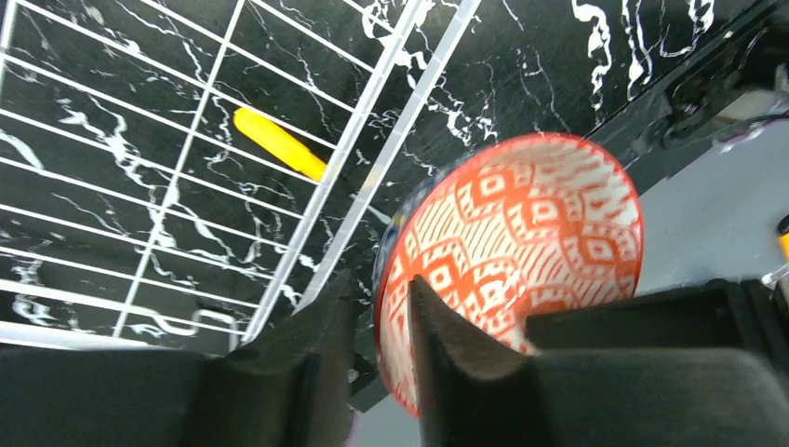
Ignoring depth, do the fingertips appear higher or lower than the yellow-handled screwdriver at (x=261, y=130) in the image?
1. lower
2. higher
1. lower
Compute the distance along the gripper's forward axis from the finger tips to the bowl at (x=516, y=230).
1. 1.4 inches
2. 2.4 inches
1. 1.4 inches
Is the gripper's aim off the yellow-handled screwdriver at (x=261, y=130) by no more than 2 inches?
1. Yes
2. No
2. No
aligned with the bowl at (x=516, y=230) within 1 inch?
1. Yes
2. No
2. No
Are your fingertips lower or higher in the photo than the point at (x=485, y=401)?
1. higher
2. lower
1. higher
